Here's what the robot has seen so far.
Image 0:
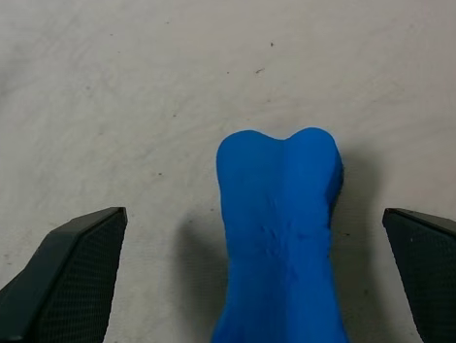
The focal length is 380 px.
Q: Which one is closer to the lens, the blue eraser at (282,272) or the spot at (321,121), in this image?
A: the blue eraser at (282,272)
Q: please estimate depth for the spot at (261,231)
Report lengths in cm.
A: 9.6 cm
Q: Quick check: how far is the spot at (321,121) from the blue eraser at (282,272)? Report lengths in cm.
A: 6.3 cm
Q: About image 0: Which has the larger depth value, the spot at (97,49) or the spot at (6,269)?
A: the spot at (97,49)
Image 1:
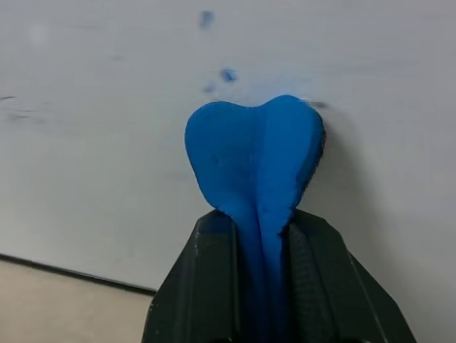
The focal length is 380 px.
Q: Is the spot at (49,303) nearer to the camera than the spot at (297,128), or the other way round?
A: the spot at (297,128)
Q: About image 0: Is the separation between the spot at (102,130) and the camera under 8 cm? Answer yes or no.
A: no
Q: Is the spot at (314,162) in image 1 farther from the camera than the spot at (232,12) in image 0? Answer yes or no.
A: no
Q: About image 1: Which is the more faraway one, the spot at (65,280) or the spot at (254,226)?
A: the spot at (65,280)
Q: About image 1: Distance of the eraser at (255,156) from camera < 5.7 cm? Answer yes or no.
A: no
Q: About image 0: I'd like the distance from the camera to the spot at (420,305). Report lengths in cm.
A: 8.4 cm
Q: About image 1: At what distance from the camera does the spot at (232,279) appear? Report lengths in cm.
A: 6.5 cm
